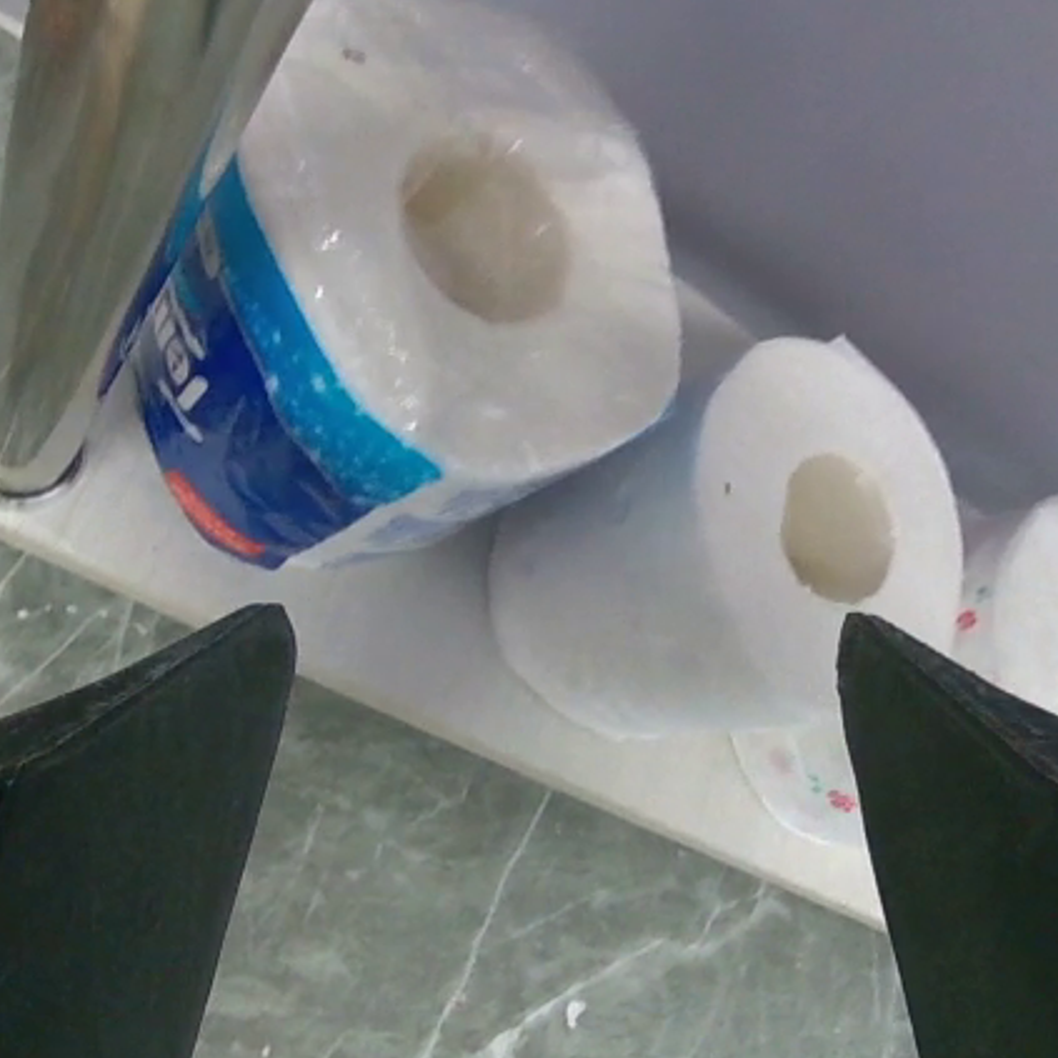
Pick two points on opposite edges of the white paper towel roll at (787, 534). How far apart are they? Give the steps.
Physical size ≈ 14.0 cm
Opposite edges: (546, 698), (929, 439)
Size in pixels = √((929 − 546)² + (698 − 439)²) = 462 px
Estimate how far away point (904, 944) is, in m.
0.11
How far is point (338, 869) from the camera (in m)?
0.33
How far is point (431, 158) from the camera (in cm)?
19.9
